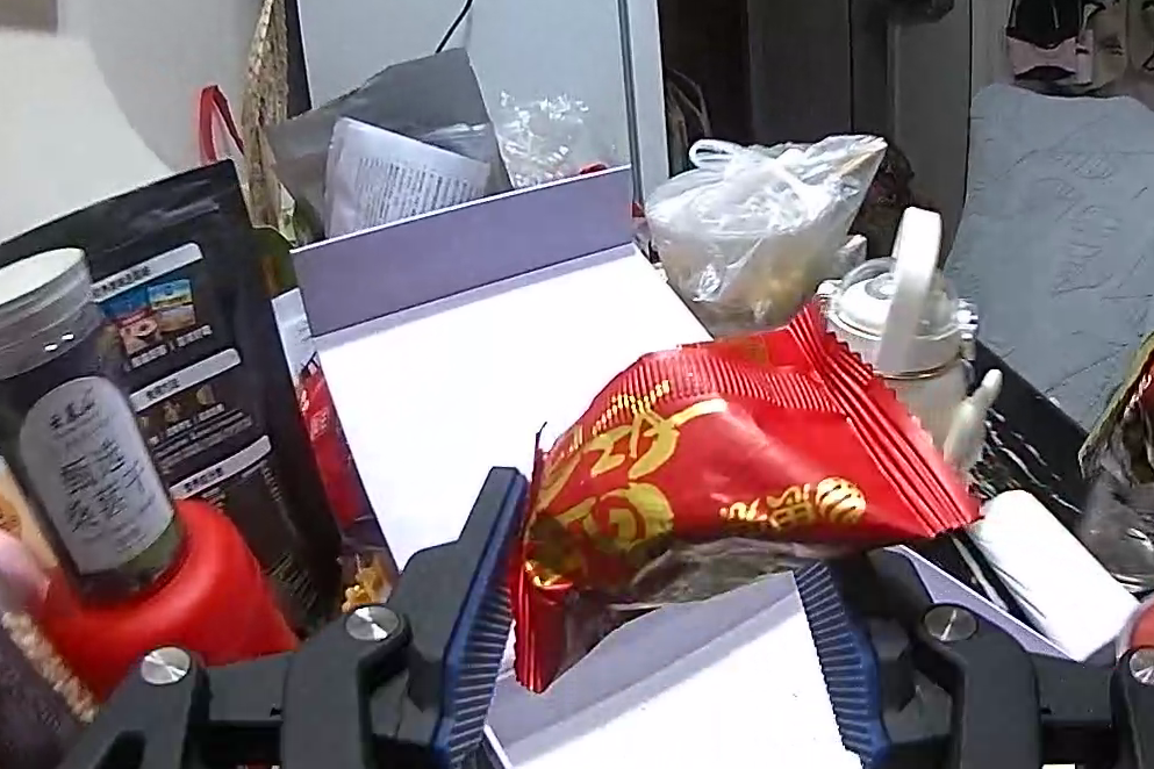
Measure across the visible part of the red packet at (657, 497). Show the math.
Physical size ≈ 5.6 cm
Opposite edges: (522, 548), (903, 405)
Apparent size = √((903 - 522)² + (548 - 405)²) = 407 px
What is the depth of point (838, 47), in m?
3.032
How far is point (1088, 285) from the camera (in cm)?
73.0
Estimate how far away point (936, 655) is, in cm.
7.1
